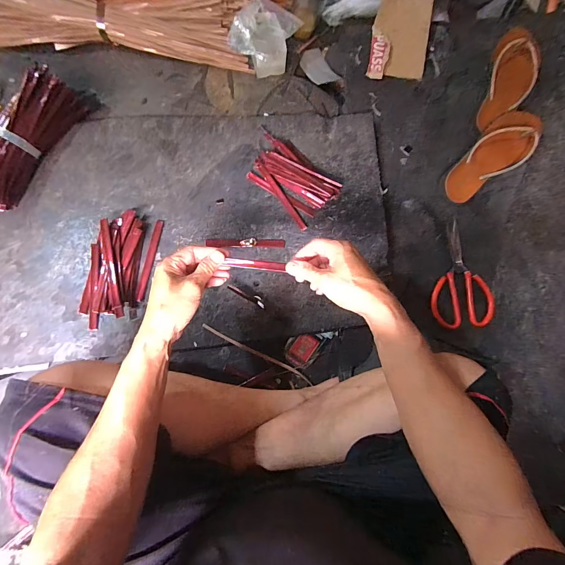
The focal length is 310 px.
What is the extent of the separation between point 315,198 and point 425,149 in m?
0.26

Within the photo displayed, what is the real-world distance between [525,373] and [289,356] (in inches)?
18.21

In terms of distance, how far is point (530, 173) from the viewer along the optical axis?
632 millimetres

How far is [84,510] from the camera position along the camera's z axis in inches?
10.77

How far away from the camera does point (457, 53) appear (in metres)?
0.66

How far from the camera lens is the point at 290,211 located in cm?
57.4

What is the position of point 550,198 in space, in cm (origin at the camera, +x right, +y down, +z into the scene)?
(53.7, -16.8, 62.5)

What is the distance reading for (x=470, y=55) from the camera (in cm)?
64.9

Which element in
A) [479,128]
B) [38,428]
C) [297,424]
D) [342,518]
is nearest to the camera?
[38,428]

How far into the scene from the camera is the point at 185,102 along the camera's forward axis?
59.4 cm

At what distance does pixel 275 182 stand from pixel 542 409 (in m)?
0.66

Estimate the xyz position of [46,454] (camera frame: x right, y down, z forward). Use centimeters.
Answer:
(-23.8, 17.3, 31.3)

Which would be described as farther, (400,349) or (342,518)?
(342,518)

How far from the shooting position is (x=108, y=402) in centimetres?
33.1

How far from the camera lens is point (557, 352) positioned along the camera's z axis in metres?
0.60

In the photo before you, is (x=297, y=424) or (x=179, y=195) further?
(x=179, y=195)

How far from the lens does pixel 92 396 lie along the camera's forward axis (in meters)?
0.35

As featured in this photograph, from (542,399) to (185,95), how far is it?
2.955 ft

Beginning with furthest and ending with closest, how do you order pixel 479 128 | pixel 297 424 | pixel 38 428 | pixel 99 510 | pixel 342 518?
1. pixel 479 128
2. pixel 297 424
3. pixel 342 518
4. pixel 38 428
5. pixel 99 510

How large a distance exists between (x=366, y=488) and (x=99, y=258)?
0.53m

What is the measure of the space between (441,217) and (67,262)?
2.285 ft

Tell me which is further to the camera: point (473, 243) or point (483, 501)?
point (473, 243)

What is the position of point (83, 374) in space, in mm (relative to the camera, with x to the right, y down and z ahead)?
(-242, 112, 378)
